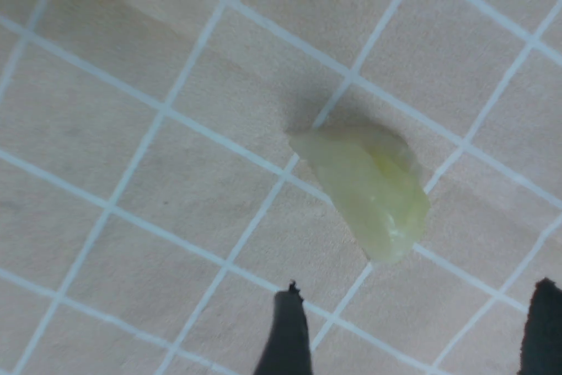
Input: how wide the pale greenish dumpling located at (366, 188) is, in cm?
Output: approx. 3.3 centimeters
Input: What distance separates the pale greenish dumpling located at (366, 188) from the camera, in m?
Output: approx. 0.180 meters
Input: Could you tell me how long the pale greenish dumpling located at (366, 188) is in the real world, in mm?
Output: approx. 52 millimeters
